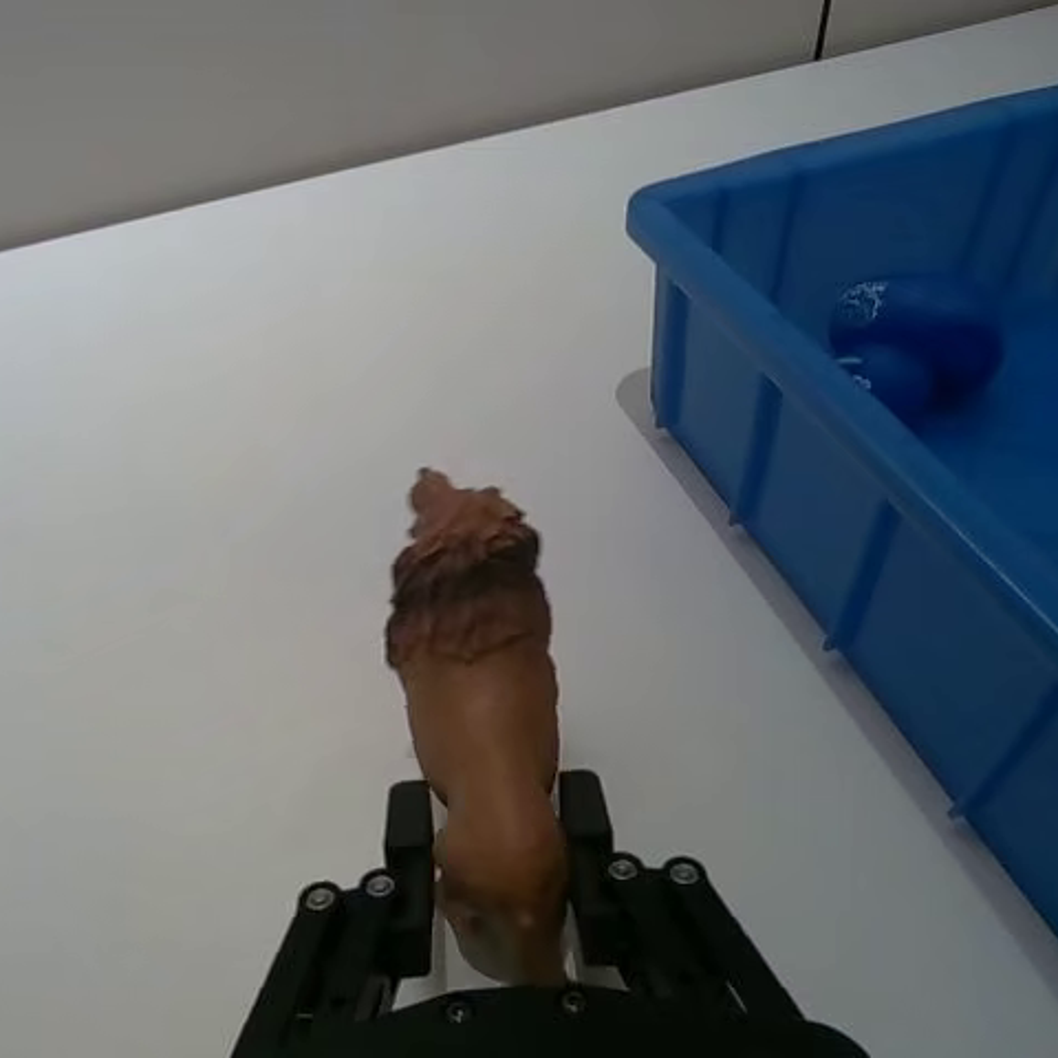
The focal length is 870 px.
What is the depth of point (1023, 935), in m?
0.169
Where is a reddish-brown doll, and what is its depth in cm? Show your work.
Pixel: (472, 627)
Opposite edges: (414, 733), (556, 720)
Span in the image = sqrt((556 - 414)^2 + (733 - 720)^2) = 143 px
True span: about 2.7 cm
Depth = focal length * true span / span in the image = 870 * 2.7 / 143 = 16.4 cm
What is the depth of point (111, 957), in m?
0.177
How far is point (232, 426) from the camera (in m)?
0.293
